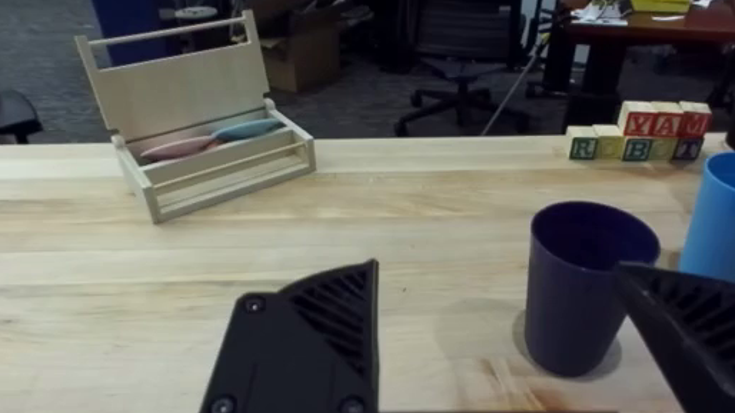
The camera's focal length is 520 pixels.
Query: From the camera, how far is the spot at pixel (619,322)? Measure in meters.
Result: Looks like 0.328 m.
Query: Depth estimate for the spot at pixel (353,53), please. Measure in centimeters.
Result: The camera is 314.9 cm from the spot at pixel (353,53).
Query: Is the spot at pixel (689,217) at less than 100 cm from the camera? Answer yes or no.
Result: yes
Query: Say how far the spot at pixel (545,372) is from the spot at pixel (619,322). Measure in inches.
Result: Close to 2.6 in.
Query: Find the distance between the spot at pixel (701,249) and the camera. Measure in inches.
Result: The depth is 15.8 in.
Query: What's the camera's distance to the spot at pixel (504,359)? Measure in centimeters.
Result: About 37.2 cm from the camera.
